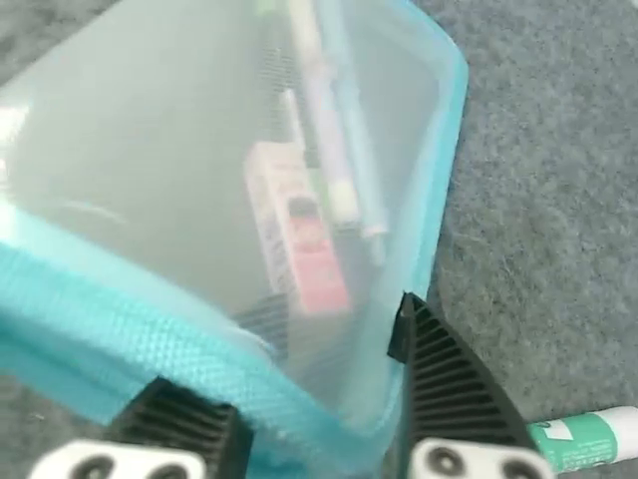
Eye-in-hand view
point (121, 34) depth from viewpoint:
170 millimeters.
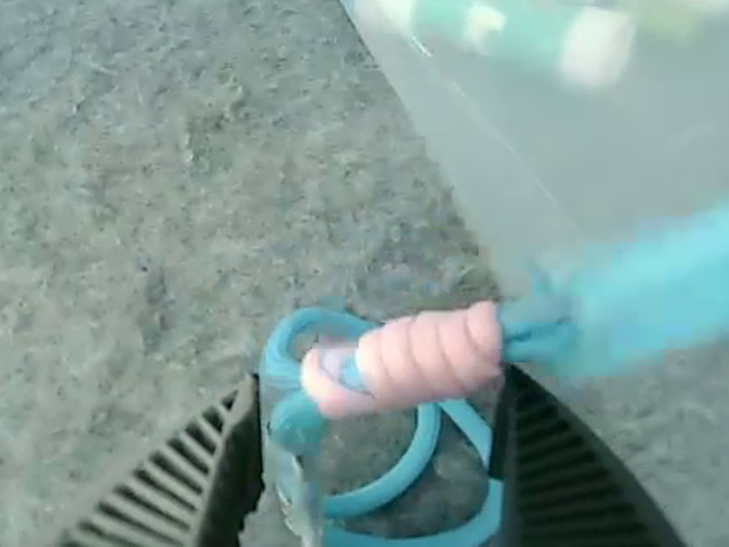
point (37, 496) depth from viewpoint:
179 millimeters.
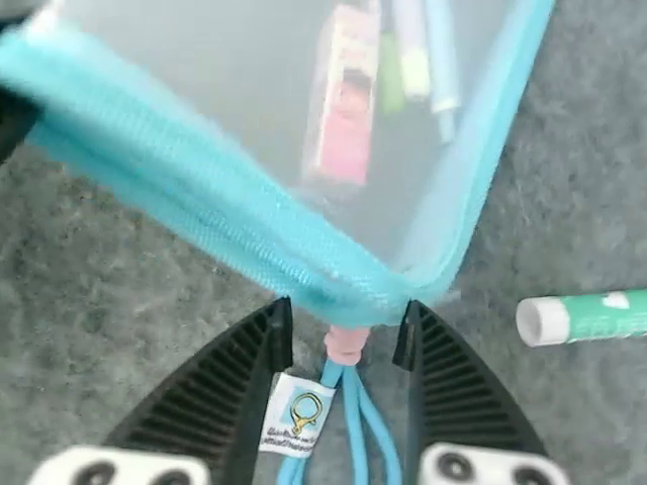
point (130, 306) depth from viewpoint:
176 millimeters.
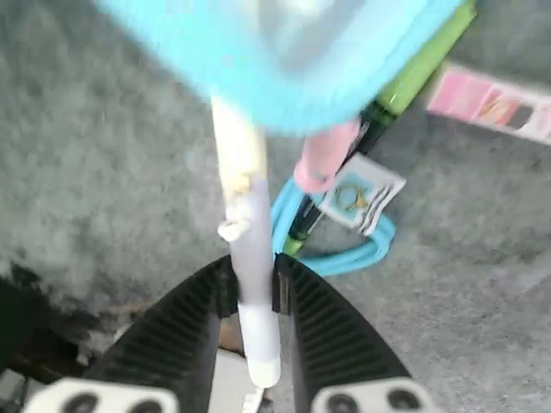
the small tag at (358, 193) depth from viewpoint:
177 millimeters.
